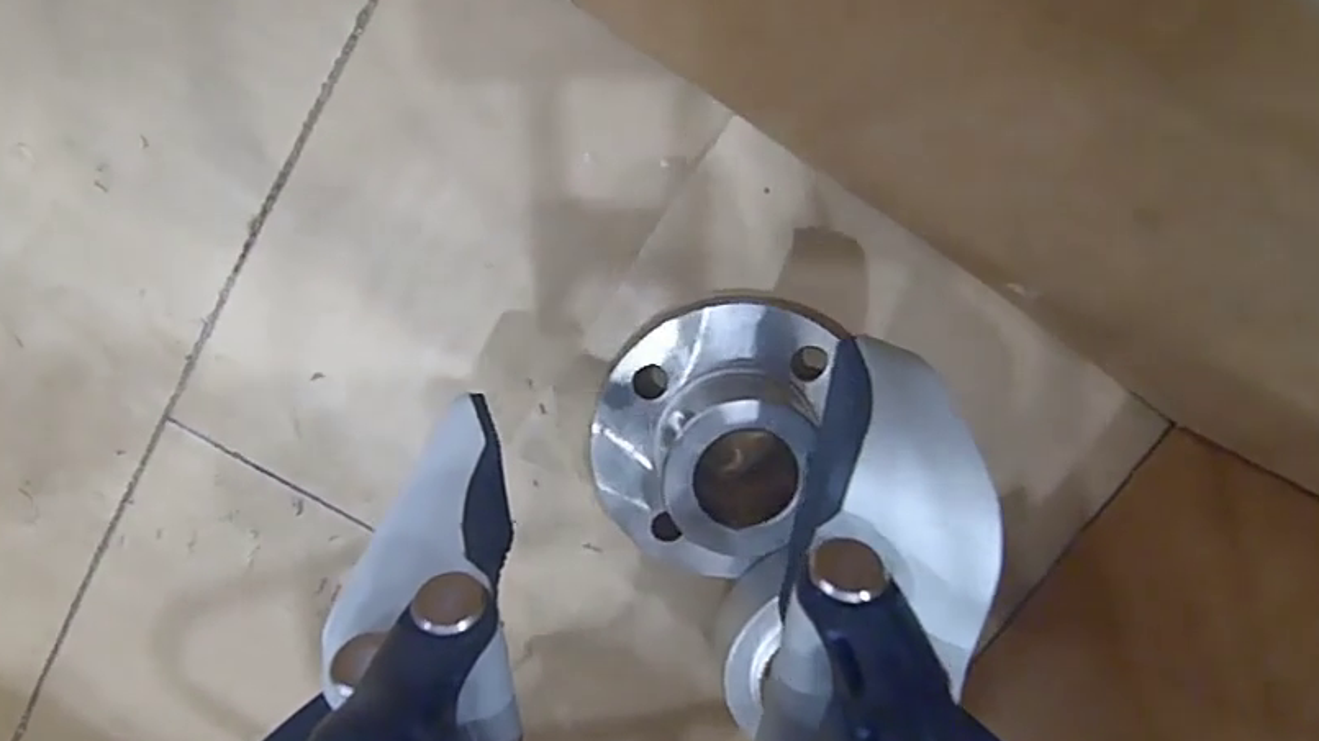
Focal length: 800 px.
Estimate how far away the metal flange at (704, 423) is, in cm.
16.6
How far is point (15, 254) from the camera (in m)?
0.149
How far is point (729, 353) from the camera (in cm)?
15.4
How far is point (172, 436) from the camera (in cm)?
16.0
